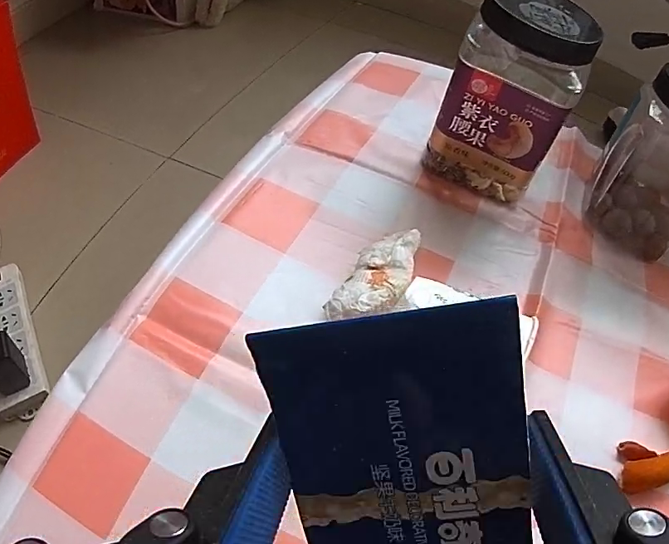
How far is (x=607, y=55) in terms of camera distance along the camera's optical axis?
3.461 feet

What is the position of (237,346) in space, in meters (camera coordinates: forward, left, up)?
(0.317, 0.062, -0.046)

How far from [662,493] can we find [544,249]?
21.5 cm

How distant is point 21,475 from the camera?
246 millimetres

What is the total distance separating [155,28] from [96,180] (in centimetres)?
52.5

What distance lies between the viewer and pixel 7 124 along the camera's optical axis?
0.71 metres

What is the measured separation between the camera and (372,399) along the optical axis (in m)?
0.10

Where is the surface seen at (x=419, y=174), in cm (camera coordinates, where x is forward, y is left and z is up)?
(43.1, -7.2, 8.4)

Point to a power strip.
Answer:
(13, 324)

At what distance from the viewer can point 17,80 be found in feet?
2.23

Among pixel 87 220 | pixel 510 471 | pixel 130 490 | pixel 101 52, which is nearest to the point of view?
pixel 510 471

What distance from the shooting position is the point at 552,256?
38.8cm

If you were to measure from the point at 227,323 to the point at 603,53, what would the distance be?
1176mm

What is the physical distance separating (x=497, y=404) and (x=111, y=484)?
247 millimetres

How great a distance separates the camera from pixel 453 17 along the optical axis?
3.816ft

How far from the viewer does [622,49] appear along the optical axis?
40.31 inches

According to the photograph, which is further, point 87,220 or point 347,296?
point 87,220

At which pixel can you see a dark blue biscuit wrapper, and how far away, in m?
(412, 456), 0.096 m

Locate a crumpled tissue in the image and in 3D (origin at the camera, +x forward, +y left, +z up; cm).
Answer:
[378, 273], at (33.1, -2.9, -0.1)

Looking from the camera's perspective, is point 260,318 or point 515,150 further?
point 515,150
